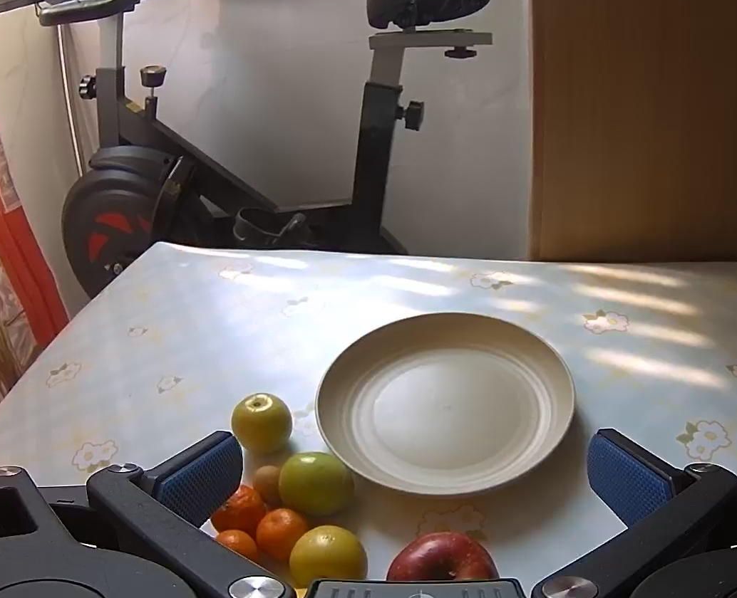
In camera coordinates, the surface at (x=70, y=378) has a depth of 51 cm.
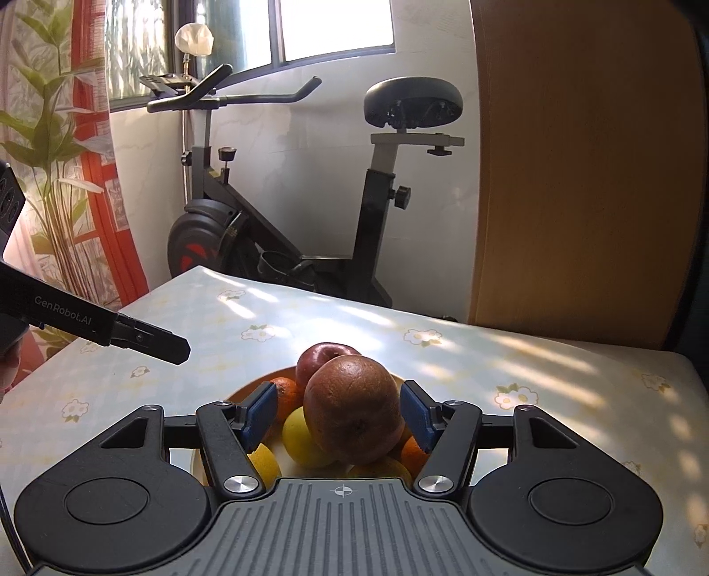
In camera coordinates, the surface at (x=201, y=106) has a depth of 75 cm.
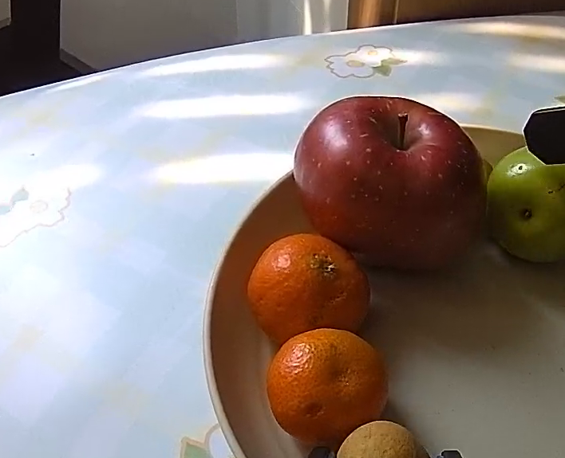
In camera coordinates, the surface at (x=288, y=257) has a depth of 19 cm.
